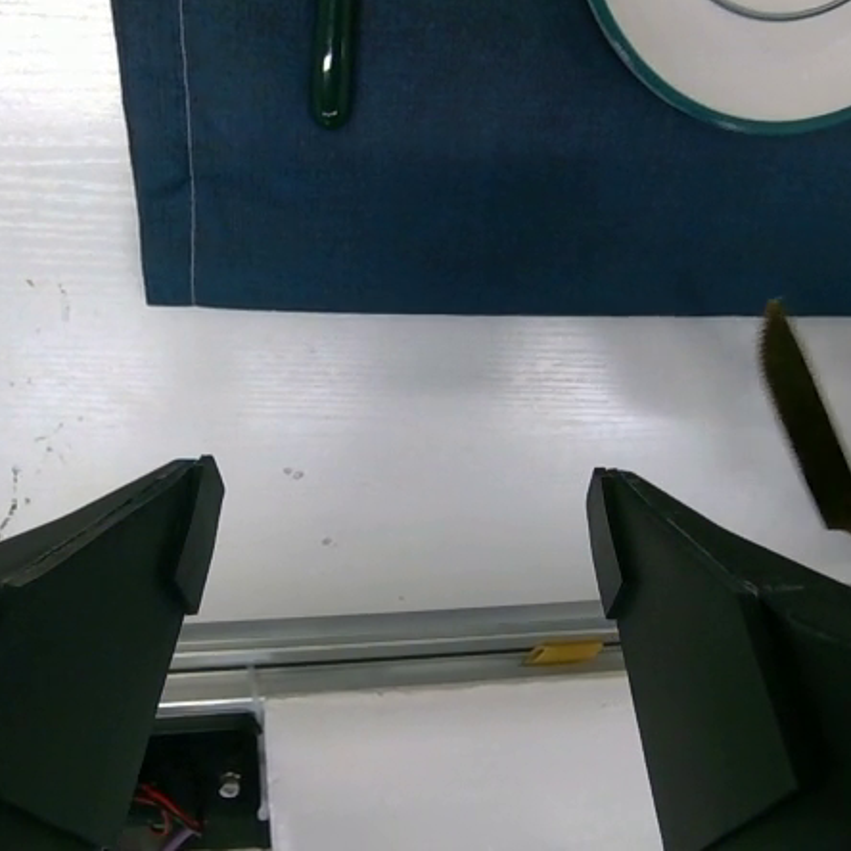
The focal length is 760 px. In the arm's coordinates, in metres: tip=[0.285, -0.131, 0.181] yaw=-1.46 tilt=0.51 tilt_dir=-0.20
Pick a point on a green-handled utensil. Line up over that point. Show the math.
Green-handled utensil: pixel (342, 31)
Going straight down, the gripper lands at: (347, 278)
Gap right in the image ~ 0.001 m
Gap up in the image ~ 0.090 m
Image right, in the arm's axes = (cos(yaw), sin(yaw)) = (cos(-1.46), sin(-1.46)) = (0.111, -0.994)
Image up, in the arm's axes = (-sin(yaw), cos(yaw)) = (0.994, 0.111)
Move = gap right * image right + gap up * image up = 0.001 * (0.111, -0.994) + 0.090 * (0.994, 0.111) = (0.090, 0.009) m
Goal = tip + move = (0.285, -0.131) + (0.090, 0.009) = (0.375, -0.122) m
Distance to move = sqrt(0.090**2 + 0.009**2) = 0.090 m
Lined up before the move (within 0.02 m)? 0.090 >= 0.02, so no
